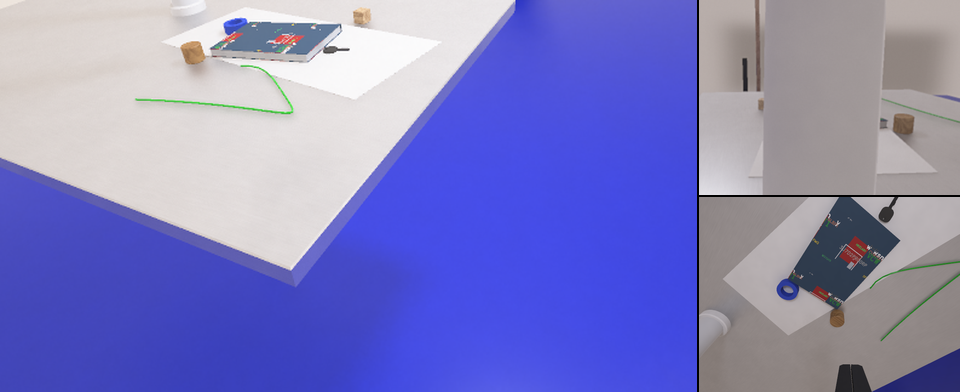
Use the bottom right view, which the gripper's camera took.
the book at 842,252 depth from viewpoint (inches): 13
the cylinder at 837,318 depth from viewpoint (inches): 16
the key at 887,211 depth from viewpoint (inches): 12
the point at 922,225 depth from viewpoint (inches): 13
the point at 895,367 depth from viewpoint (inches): 22
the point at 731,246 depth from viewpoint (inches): 14
